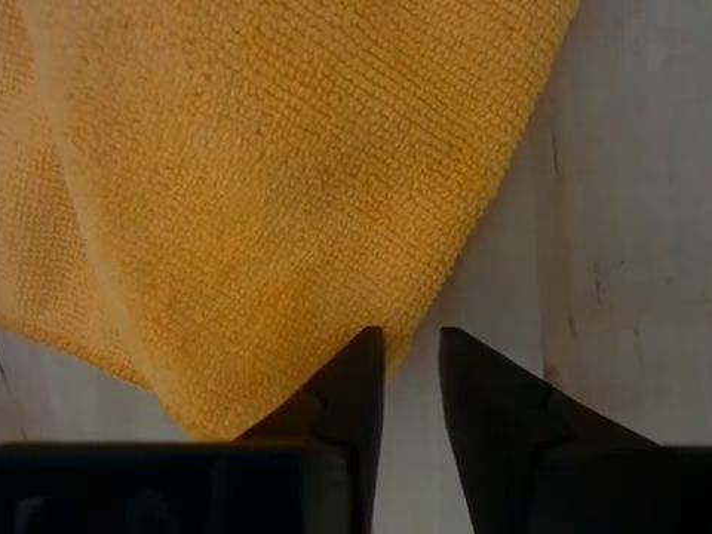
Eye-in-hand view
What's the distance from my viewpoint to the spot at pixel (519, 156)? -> The image puts the spot at pixel (519, 156) at a depth of 4.0in.
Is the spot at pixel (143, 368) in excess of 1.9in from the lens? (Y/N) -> Y
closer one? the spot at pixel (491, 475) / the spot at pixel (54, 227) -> Weighing the spot at pixel (491, 475) against the spot at pixel (54, 227) for camera distance, the nearer is the spot at pixel (491, 475).
